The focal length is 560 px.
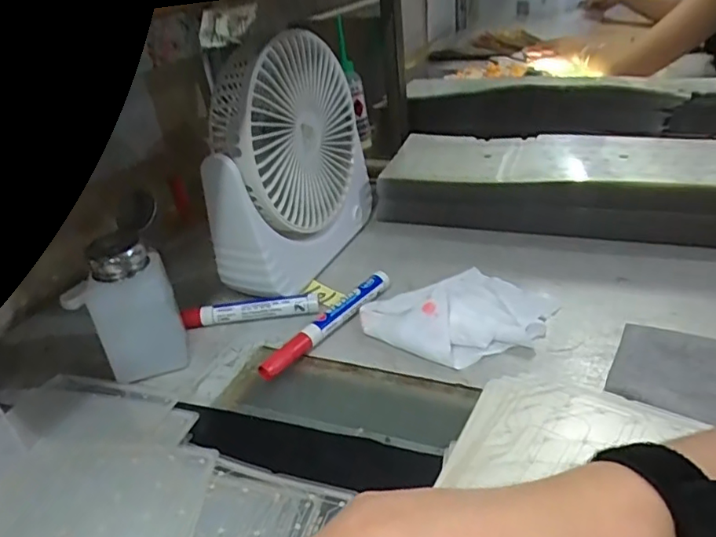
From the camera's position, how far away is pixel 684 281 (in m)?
0.46

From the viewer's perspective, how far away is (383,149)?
78.4 centimetres

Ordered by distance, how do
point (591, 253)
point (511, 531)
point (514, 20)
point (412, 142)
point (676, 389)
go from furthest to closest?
point (514, 20)
point (412, 142)
point (591, 253)
point (676, 389)
point (511, 531)

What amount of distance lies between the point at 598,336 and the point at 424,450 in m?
0.16

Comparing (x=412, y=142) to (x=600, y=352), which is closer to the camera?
(x=600, y=352)

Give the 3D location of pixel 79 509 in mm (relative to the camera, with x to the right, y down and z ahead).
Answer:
(-149, 129, 299)

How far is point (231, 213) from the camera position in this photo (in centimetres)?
43.9

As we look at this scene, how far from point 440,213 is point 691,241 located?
8.90 inches

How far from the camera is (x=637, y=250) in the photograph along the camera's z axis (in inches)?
19.61

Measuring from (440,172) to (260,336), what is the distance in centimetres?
24.8

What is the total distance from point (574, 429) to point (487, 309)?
133 mm

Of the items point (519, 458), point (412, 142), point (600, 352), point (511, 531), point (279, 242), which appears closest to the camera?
point (511, 531)

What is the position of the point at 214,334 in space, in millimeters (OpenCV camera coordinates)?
(-119, 54, 461)

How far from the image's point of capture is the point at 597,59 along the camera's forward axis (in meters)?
1.32

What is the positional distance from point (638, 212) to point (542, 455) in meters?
0.28

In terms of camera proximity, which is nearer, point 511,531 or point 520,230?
point 511,531

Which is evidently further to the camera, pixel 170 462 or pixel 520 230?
pixel 520 230

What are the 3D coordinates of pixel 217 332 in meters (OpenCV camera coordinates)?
(-0.116, 0.053, 0.463)

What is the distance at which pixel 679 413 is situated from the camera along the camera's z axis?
12.38 inches

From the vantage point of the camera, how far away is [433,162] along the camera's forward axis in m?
0.59

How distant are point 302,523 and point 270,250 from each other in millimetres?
220

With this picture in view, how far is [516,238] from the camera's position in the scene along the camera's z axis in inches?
21.43

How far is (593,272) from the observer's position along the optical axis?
481 millimetres
